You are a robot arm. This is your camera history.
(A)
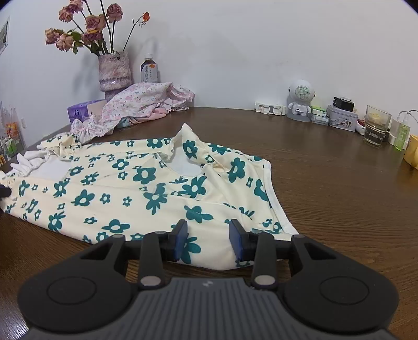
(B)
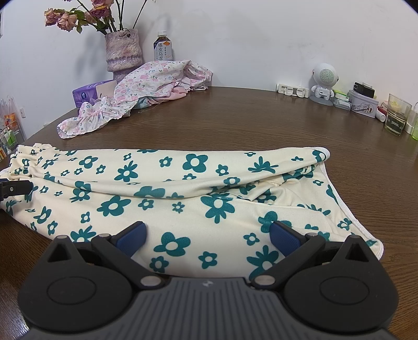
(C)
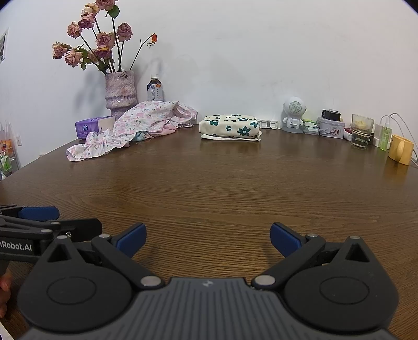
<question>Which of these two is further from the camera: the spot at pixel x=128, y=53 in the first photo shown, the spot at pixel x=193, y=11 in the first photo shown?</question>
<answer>The spot at pixel x=128, y=53 in the first photo shown lies farther out.</answer>
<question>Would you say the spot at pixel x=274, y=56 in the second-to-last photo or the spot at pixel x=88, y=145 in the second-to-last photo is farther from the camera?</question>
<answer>My answer is the spot at pixel x=274, y=56 in the second-to-last photo.</answer>
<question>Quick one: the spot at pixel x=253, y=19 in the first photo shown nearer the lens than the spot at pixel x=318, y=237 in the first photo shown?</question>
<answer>No</answer>
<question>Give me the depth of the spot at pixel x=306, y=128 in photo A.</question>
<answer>The spot at pixel x=306, y=128 in photo A sits about 19 inches away.</answer>
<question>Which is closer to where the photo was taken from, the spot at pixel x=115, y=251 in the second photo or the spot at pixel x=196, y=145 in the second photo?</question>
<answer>The spot at pixel x=115, y=251 in the second photo is closer to the camera.</answer>
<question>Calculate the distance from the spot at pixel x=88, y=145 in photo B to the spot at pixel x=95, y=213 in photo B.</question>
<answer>I'd say 8 inches.</answer>
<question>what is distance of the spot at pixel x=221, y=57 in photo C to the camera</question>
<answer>The spot at pixel x=221, y=57 in photo C sits about 25 inches away.</answer>
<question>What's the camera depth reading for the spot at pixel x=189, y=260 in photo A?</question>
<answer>I'd say 6 inches.</answer>
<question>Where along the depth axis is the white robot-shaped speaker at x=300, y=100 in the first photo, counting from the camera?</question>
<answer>The camera is 21 inches from the white robot-shaped speaker at x=300, y=100 in the first photo.</answer>
